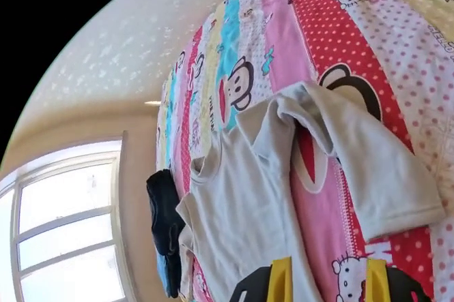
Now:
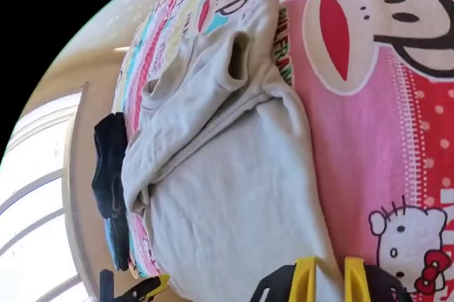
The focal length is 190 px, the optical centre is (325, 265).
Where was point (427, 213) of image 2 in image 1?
[359, 259]
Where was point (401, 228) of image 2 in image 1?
[347, 269]
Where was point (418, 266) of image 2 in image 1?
[358, 290]
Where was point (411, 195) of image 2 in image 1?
[349, 250]
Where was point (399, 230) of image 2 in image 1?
[346, 270]
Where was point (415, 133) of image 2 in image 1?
[347, 215]
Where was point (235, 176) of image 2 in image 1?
[263, 239]
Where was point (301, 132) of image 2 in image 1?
[294, 218]
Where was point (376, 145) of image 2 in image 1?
[330, 224]
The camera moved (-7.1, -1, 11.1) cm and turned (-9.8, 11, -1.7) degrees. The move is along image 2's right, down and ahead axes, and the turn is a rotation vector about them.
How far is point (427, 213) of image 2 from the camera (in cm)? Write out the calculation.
In image 1: (359, 259)
Lens distortion: too large to triangulate
Estimated depth ≈ 11.5 cm
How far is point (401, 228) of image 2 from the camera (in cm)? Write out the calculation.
In image 1: (347, 269)
Lens distortion: too large to triangulate
Estimated depth ≈ 12.6 cm
